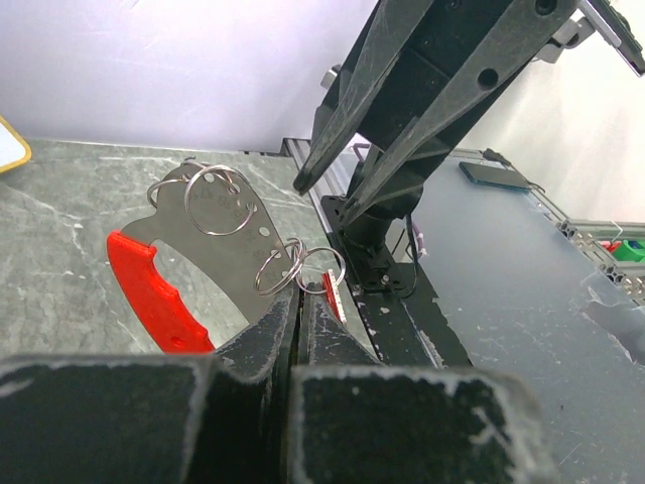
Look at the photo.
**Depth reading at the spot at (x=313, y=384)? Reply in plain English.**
0.033 m or so.

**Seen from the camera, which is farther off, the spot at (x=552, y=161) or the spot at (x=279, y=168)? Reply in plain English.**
That's the spot at (x=552, y=161).

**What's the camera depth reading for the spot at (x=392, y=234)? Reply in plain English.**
That's 0.611 m.

